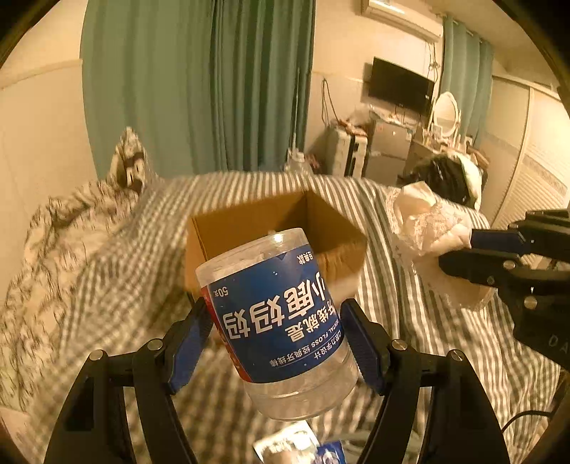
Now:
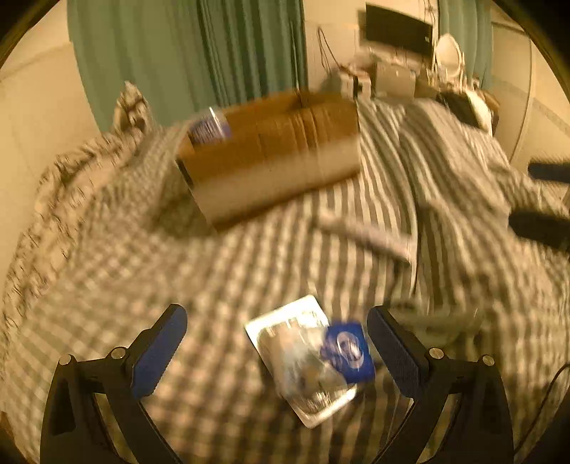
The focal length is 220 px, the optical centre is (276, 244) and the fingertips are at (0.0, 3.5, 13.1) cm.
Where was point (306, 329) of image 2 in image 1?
[300, 450]
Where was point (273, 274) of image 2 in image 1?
[274, 406]
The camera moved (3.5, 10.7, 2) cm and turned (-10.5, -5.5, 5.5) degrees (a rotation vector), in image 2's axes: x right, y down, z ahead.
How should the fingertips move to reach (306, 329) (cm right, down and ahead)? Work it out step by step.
In image 1: (300, 450)
Lens distortion: too large to triangulate
Estimated depth: about 14.8 cm
Right of the camera: about 2.1 cm
Down from the camera: about 6.1 cm
Offset = (right, down, depth) - fingertips = (2.1, 6.1, 14.8) - (0.0, 3.5, 13.1) = (2.1, 2.6, 1.7) cm
Would the fingertips close on that exact spot? no
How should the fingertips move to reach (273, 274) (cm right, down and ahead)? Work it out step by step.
In image 1: (274, 406)
Lens distortion: too large to triangulate
Estimated depth: about 20.1 cm
Right of the camera = (x - centre x) * depth / focal length = (273 - 276) * 20.1 / 220 = -0.3 cm
Down from the camera = (y - centre y) * depth / focal length = (274 - 244) * 20.1 / 220 = 2.7 cm
Offset = (right, down, depth) - fingertips = (-0.3, 2.7, 20.1) - (0.0, 3.5, 13.1) = (-0.3, -0.8, 7.0) cm
Would the fingertips close on that exact spot? no
